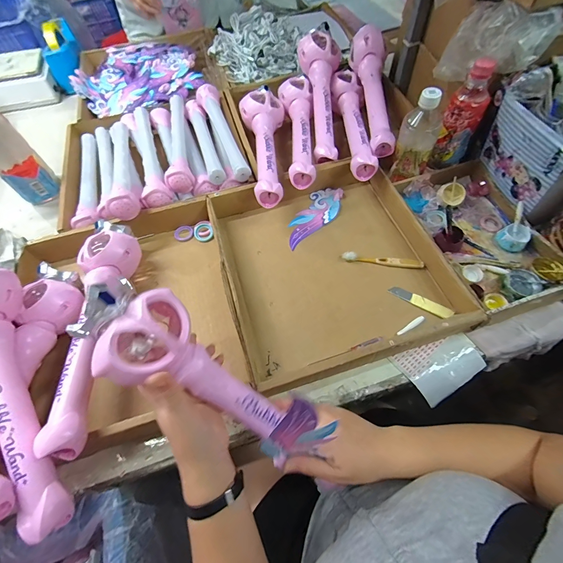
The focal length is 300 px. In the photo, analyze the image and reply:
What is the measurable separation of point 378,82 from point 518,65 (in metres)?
0.252

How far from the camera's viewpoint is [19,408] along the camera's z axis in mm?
357

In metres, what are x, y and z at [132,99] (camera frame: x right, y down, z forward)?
(-0.388, -0.472, 0.773)

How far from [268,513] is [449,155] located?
0.687m

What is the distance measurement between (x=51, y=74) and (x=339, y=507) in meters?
1.199

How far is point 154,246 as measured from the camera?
1.916 feet

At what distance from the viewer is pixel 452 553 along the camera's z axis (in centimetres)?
23.1

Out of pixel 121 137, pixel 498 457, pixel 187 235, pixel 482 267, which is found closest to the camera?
pixel 498 457

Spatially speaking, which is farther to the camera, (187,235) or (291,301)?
(187,235)

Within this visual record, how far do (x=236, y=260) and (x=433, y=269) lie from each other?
345 mm

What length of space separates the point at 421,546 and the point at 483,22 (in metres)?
0.666

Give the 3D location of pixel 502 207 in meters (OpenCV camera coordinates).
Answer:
(0.418, -0.140, 0.563)

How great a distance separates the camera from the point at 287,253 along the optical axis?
0.555 metres

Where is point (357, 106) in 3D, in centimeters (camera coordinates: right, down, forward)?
(16.6, -38.1, 64.6)

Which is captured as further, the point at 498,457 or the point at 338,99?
the point at 338,99

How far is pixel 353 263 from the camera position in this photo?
532 millimetres

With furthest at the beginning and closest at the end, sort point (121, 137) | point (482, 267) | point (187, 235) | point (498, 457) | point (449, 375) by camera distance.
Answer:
point (121, 137), point (187, 235), point (482, 267), point (449, 375), point (498, 457)

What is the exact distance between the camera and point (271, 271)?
0.537m

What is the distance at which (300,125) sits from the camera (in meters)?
0.621

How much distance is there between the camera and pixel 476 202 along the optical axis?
1.906 ft

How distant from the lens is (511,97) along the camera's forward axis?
1.531ft

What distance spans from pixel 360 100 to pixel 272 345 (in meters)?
0.570

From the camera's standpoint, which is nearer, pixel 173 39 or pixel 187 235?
pixel 187 235
